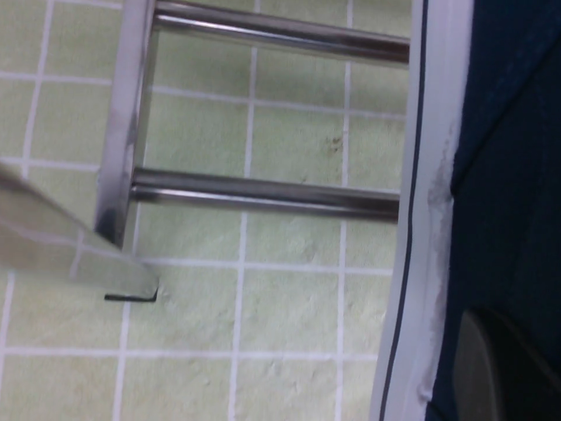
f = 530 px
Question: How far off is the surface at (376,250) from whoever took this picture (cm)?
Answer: Approximately 25.3 cm.

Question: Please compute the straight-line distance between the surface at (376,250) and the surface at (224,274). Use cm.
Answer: Approximately 7.4 cm.

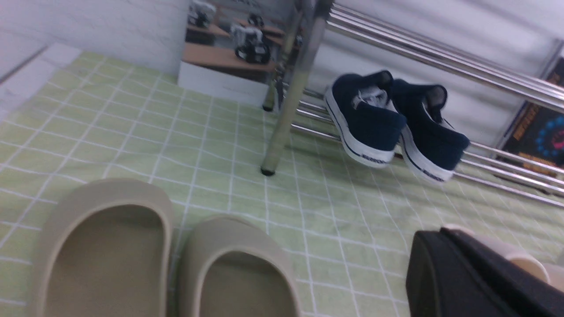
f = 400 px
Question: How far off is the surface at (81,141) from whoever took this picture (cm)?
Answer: Approximately 49.3 cm.

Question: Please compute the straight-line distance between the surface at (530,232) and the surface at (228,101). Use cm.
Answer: Approximately 57.6 cm.

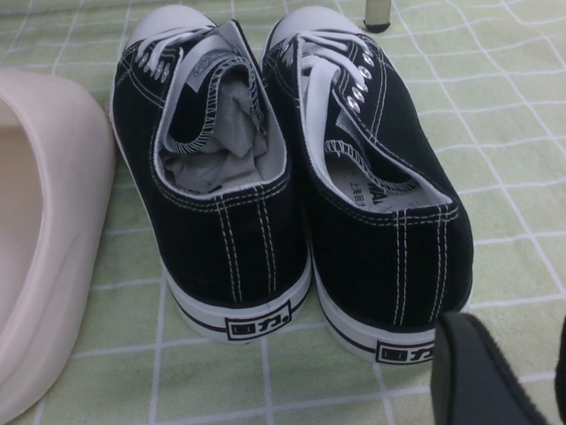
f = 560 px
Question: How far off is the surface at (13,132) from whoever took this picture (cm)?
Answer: Approximately 36.7 cm.

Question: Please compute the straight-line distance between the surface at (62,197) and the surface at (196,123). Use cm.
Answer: Approximately 7.3 cm.

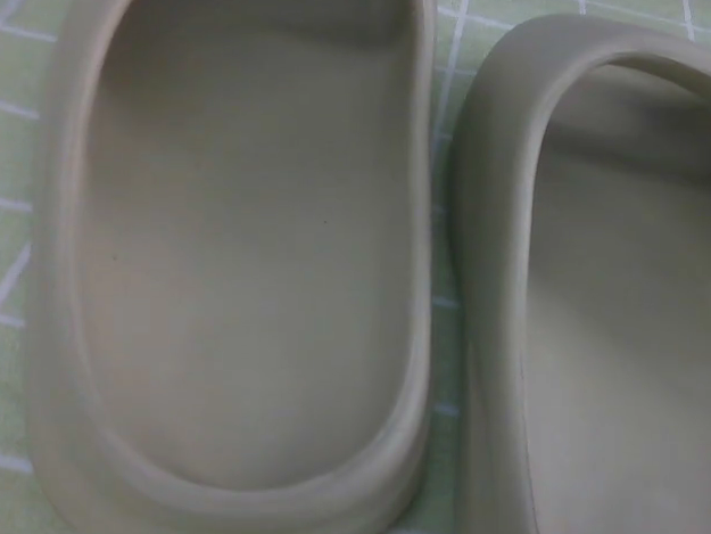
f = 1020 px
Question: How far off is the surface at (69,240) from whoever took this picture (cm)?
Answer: Approximately 22.7 cm.

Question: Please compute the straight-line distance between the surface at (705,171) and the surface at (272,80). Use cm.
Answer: Approximately 12.8 cm.

